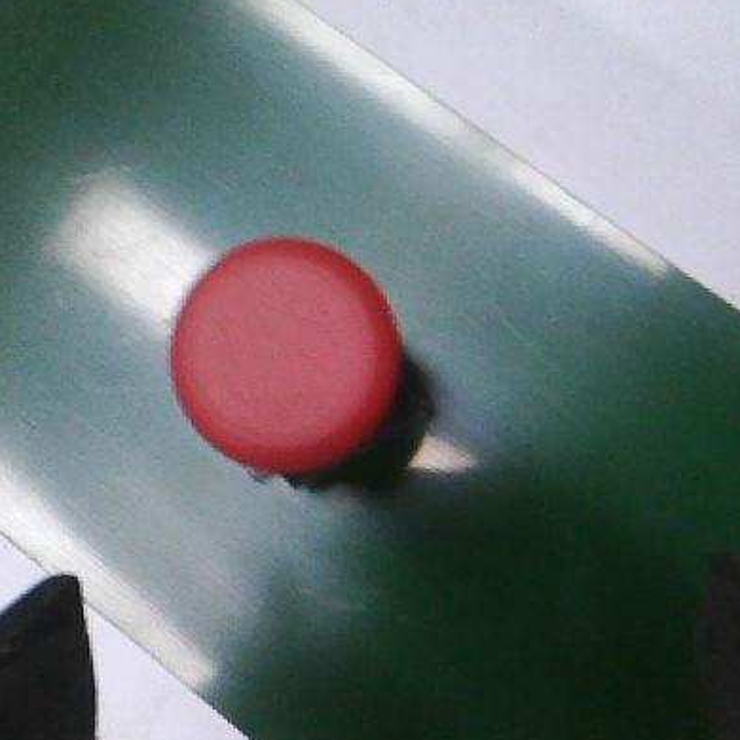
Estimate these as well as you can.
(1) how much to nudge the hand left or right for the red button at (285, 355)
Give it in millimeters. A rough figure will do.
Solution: 18 millimeters left
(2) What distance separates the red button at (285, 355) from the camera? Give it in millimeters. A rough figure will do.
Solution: 136 millimeters
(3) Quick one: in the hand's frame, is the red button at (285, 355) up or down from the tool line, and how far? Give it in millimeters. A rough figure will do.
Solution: 27 millimeters up
